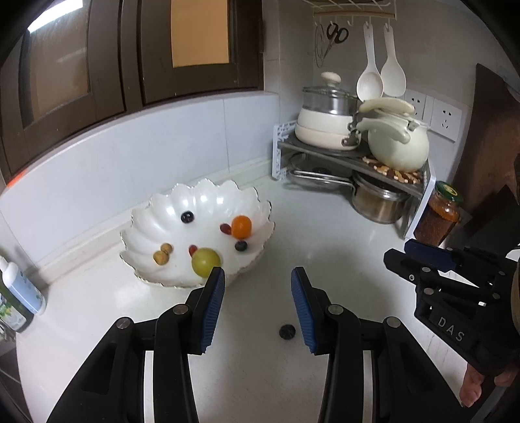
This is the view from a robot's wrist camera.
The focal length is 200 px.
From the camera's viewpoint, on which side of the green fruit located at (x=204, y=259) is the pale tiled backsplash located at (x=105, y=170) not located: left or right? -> right
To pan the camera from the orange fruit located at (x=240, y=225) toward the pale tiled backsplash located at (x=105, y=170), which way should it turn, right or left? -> left
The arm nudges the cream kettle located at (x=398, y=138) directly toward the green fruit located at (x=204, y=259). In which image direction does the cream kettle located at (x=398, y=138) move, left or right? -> left
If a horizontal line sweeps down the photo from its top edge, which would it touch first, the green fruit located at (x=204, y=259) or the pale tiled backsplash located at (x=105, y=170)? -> the pale tiled backsplash
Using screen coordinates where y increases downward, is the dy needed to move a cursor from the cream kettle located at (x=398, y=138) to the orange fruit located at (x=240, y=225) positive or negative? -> positive
